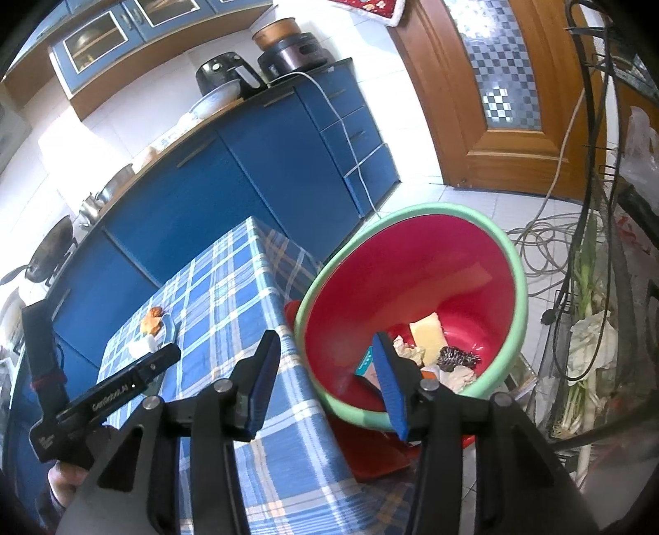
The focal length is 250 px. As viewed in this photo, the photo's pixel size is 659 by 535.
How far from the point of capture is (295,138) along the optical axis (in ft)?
2.89

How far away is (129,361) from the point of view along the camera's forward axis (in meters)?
0.36

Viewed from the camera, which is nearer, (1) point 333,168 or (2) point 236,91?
(2) point 236,91

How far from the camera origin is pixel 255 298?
0.29 meters

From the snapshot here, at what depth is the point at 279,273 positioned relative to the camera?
0.50 metres

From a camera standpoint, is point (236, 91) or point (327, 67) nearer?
point (236, 91)

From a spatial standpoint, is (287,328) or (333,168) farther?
(333,168)

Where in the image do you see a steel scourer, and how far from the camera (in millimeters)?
(457, 358), 346 millimeters

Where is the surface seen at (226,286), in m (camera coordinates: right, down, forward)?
(-0.145, 0.020, 0.347)

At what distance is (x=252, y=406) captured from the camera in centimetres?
7.2

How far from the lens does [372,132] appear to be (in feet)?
3.79

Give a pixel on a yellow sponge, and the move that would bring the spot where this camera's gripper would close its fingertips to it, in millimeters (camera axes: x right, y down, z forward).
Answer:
[428, 338], offset (180, 81, 284)

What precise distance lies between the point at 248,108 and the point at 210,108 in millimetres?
136

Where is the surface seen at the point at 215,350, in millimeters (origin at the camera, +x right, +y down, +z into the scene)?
(-128, 90, 261)

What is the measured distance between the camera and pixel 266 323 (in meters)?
0.25

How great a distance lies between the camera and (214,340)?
273 millimetres

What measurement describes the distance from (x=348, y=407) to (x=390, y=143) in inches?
53.31

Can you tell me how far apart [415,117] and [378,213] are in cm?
54.5

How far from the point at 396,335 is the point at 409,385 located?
383 mm
